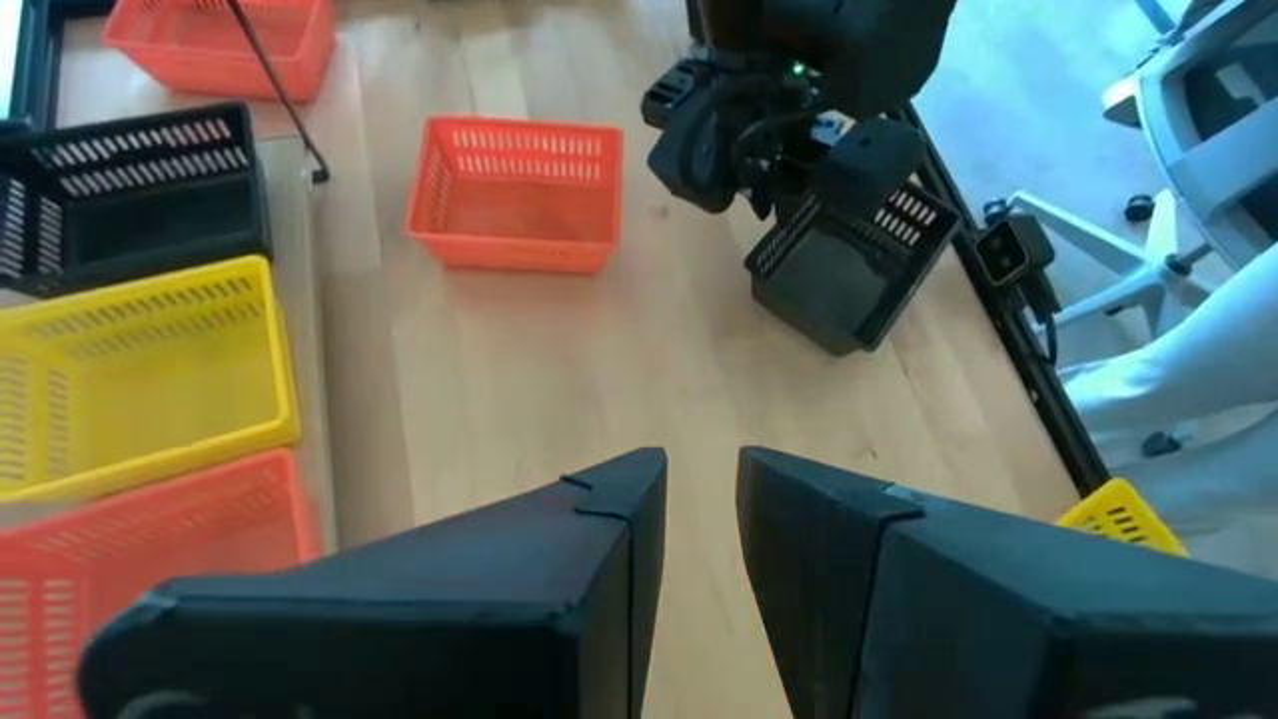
Q: From this photo, how wide is the orange basket at (516, 188)? Give it in centimetres. Return JSON.
A: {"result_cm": 16.2}
Q: Who is nearer to the camera, the yellow basket at (144, 362) or the orange basket at (516, 188)? Return JSON.
A: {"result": "yellow basket"}
Q: Could you work out the distance between the black basket at (130, 192) and the yellow basket at (144, 362)? Give it in centimetres. Return JSON.
A: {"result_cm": 13.8}
